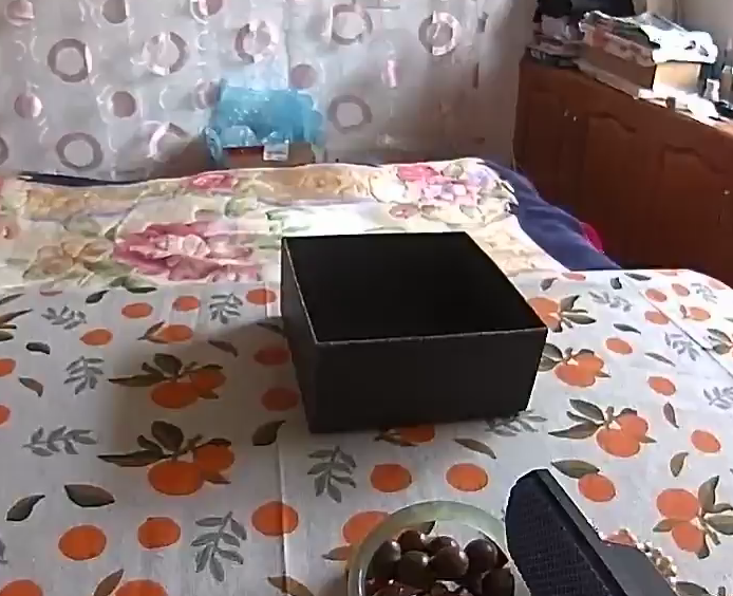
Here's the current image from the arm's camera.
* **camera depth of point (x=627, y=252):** 189 cm
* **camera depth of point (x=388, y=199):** 148 cm
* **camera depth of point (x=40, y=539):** 25 cm
